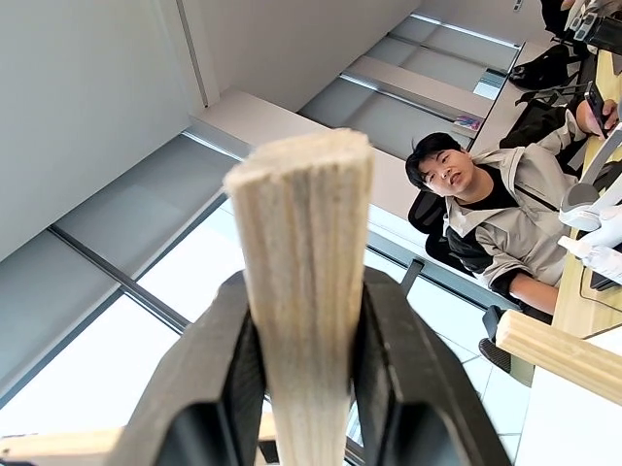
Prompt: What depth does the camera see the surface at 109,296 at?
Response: Roughly 160.9 cm.

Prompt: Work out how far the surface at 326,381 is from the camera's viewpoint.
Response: Estimated at 7.7 cm.

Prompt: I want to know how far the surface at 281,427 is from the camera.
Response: Looks like 8.9 cm.

